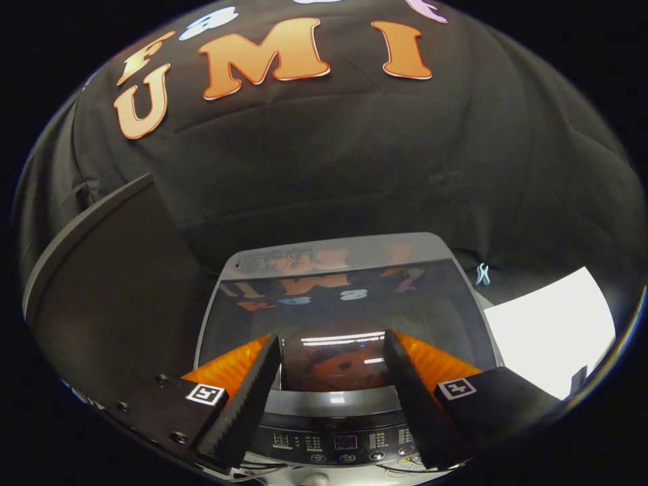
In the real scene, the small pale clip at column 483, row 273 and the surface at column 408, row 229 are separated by 68.2 cm, point to point.
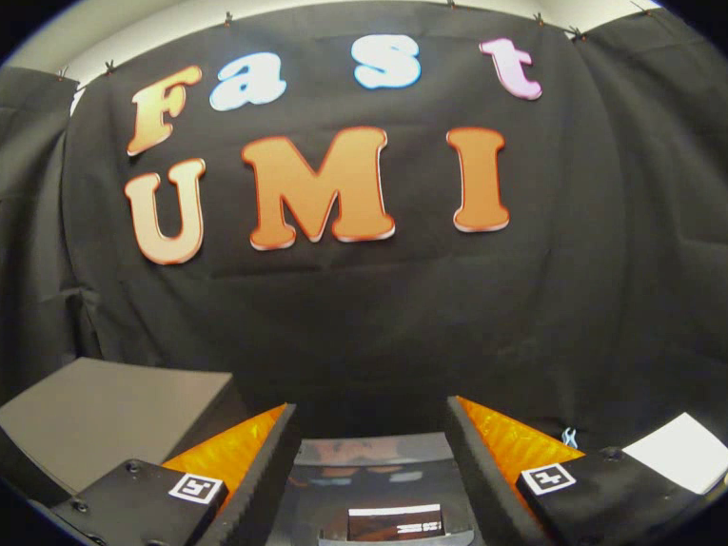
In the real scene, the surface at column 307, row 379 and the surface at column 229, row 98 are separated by 99.9 cm, point to point.
